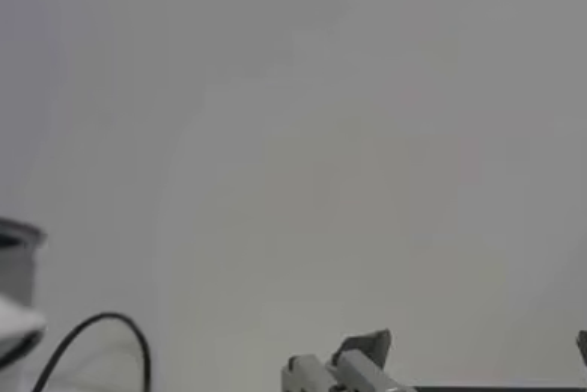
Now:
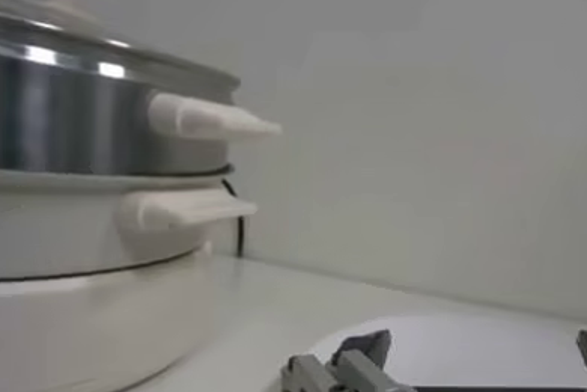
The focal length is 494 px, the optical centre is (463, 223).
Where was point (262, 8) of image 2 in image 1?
[170, 119]
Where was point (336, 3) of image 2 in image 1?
[248, 111]
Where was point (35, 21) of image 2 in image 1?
out of view
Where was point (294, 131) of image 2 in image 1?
[204, 256]
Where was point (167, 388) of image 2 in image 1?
out of view
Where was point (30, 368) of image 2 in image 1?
out of view
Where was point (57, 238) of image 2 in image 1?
out of view
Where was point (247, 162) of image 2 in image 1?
[154, 291]
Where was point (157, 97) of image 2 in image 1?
out of view
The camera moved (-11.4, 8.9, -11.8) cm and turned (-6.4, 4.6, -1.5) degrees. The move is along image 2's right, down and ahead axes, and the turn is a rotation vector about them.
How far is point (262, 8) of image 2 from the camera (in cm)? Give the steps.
In image 1: (170, 119)
Lens distortion: small
Without the rotation = (170, 119) rotated by (6.4, -4.6, 1.5) degrees = (107, 43)
Disparity in x = 107 - 262 = -155 px
Pixels from centre = 107 - 463 = -356 px
Depth = (focal length · move right - pixels from centre · move ahead) / disparity = (494 · (-11.4) - (-356) · (-11.8)) / (-155) = (-5631.6 - 4200.8) / (-155) = -9832.4 / (-155) = 63.4 cm
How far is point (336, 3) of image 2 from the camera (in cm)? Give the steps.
In image 1: (248, 111)
Lens distortion: small
Without the rotation = (248, 111) rotated by (6.4, -4.6, 1.5) degrees = (195, 39)
Disparity in x = 195 - 336 = -141 px
Pixels from centre = 195 - 463 = -268 px
Depth = (focal length · move right - pixels from centre · move ahead) / disparity = (494 · (-11.4) - (-268) · (-11.8)) / (-141) = (-5631.6 - 3162.4) / (-141) = -8794 / (-141) = 62.4 cm
